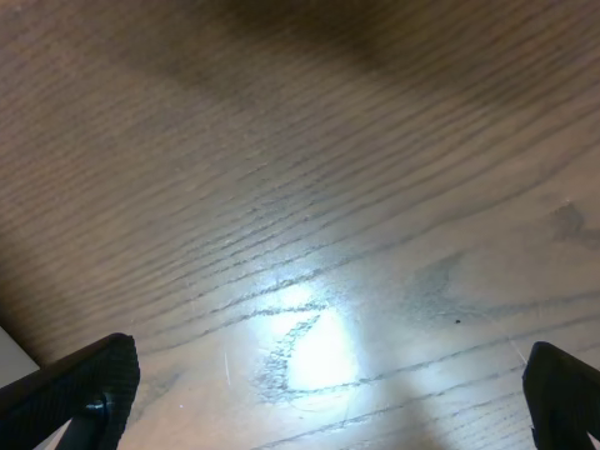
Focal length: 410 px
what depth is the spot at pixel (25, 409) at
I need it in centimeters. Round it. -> 7
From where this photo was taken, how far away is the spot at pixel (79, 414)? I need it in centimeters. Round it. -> 8
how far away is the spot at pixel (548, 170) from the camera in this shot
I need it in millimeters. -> 179
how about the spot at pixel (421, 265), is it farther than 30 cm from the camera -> No.
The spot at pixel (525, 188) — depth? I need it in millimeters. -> 182
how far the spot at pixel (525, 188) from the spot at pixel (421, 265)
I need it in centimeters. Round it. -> 6
